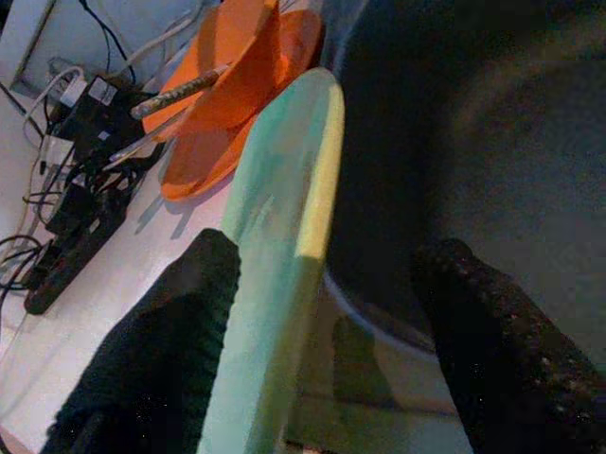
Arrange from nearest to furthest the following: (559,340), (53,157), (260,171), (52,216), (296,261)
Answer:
1. (559,340)
2. (296,261)
3. (260,171)
4. (52,216)
5. (53,157)

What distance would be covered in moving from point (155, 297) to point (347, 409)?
0.124 metres

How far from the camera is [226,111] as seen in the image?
333 millimetres

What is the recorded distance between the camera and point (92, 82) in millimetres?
620

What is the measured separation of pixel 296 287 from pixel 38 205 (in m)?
0.808

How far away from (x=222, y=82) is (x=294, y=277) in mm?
241

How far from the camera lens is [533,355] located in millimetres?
59

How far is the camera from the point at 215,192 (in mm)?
363

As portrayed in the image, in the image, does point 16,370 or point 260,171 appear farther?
point 16,370

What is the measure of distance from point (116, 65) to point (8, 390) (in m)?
0.525

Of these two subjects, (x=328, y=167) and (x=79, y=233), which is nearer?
(x=328, y=167)

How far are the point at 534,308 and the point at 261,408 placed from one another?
54 millimetres

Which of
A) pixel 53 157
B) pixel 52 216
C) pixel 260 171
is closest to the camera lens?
pixel 260 171

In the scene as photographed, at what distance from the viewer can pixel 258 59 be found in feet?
1.012

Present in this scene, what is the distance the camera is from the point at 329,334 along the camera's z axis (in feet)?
0.628

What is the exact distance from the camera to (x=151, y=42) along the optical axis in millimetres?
582

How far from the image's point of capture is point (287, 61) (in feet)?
1.153

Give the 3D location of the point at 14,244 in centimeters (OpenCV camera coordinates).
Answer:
(-51.8, 4.0, 68.1)

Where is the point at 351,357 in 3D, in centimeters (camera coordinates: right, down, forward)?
(2.3, 6.3, 17.7)

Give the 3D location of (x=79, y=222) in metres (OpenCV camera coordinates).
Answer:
(-0.308, 0.001, 0.521)

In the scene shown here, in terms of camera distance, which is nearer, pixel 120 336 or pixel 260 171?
pixel 120 336

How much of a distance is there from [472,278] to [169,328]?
0.192 feet

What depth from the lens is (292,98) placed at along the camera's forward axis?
0.201m
